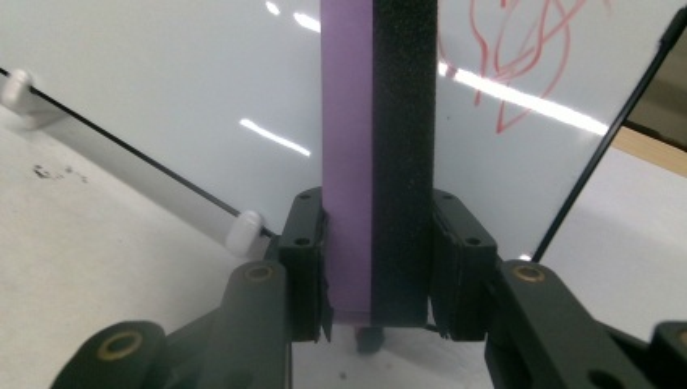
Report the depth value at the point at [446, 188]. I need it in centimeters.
14.6 cm
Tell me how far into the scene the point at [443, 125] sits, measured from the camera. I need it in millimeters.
145 mm
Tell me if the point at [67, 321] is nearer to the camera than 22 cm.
Yes
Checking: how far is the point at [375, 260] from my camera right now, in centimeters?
8.5 cm
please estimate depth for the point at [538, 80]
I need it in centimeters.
13.6 cm
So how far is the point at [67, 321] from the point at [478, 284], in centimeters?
17.0 cm
